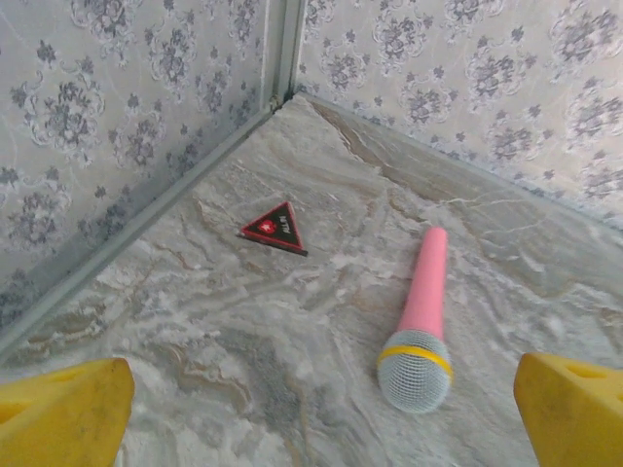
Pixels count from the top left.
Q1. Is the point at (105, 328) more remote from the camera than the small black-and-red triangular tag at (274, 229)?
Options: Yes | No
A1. No

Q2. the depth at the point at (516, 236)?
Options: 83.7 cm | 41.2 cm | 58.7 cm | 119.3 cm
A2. 41.2 cm

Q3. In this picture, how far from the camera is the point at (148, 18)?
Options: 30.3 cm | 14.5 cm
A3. 30.3 cm

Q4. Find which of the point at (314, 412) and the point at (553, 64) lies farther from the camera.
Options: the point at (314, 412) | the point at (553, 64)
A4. the point at (553, 64)

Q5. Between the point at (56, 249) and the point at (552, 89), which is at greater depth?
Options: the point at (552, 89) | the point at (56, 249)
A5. the point at (552, 89)

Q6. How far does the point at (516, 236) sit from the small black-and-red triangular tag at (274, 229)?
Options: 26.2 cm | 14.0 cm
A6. 26.2 cm

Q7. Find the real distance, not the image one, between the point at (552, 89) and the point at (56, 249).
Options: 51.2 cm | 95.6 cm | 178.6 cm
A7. 51.2 cm

